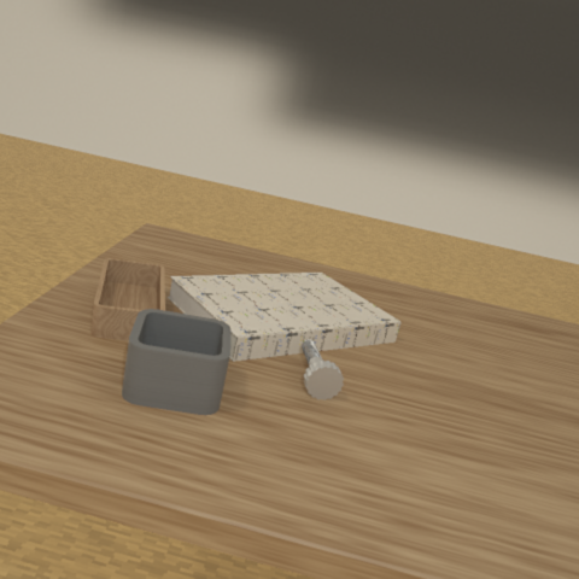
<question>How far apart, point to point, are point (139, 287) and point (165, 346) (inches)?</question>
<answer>7.5 inches</answer>
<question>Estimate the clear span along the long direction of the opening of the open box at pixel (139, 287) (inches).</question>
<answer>5.7 inches</answer>
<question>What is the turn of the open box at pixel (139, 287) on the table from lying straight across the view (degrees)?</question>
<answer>79 degrees</answer>
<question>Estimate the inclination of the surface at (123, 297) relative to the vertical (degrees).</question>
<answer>90 degrees</answer>
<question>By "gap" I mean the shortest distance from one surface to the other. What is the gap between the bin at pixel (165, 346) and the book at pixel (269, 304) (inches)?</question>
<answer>1.4 inches</answer>
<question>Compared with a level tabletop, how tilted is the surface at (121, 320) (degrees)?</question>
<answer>90 degrees</answer>
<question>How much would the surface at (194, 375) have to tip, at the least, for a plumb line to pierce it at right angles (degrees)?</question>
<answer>90 degrees</answer>
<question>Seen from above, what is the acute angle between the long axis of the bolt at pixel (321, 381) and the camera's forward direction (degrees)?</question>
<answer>15 degrees</answer>
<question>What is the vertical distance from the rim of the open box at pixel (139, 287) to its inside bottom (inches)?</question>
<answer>1.2 inches</answer>
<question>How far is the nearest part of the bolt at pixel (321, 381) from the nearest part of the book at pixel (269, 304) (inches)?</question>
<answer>0.5 inches</answer>
